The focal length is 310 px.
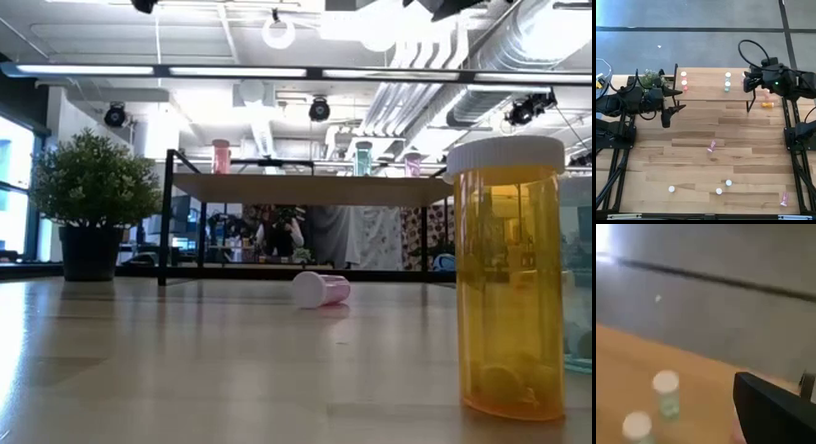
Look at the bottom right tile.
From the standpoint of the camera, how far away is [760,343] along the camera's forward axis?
5.503ft

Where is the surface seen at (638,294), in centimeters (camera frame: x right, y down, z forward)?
(-43.2, -25.0, 193.6)

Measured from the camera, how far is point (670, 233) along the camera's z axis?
2.407 m

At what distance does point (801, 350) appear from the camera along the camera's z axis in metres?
1.654

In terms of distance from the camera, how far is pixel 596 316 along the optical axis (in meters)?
1.812

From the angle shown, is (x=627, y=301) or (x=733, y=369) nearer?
(x=733, y=369)

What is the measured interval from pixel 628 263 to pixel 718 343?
37.92 inches

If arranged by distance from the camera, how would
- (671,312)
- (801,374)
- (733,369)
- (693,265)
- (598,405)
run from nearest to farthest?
1. (598,405)
2. (733,369)
3. (801,374)
4. (671,312)
5. (693,265)

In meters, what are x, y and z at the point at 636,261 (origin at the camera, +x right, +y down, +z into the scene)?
(-0.499, -0.522, 2.172)

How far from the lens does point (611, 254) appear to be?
223.7cm

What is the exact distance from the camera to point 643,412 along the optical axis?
1.166ft

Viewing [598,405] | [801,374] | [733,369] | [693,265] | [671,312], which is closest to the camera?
[598,405]

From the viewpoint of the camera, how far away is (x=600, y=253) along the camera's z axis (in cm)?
225.1

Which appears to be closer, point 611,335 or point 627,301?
point 611,335

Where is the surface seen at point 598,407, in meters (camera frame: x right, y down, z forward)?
(-0.129, 0.089, 0.356)

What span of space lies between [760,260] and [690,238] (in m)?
0.555

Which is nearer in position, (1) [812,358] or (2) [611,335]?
(2) [611,335]

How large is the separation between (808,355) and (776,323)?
0.241 meters

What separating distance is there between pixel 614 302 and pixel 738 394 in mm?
1888

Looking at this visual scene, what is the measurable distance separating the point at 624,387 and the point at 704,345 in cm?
129.0

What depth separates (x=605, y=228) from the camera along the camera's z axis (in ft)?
8.225

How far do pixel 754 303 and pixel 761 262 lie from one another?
0.401 metres

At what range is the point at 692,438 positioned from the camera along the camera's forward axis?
1.109 feet
